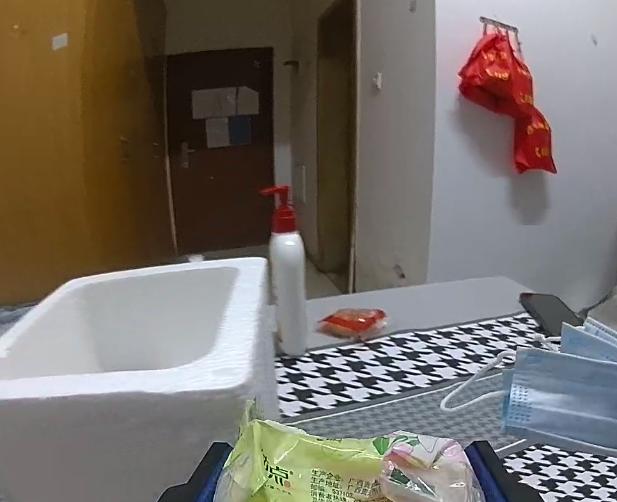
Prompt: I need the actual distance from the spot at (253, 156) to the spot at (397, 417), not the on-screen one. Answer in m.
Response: 3.74 metres

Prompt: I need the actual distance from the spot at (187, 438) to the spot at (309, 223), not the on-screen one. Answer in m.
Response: 3.22 metres

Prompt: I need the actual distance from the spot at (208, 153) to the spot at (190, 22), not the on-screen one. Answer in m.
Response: 1.43 metres

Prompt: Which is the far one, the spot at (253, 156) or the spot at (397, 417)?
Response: the spot at (253, 156)

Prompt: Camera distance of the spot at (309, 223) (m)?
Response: 3.35 metres

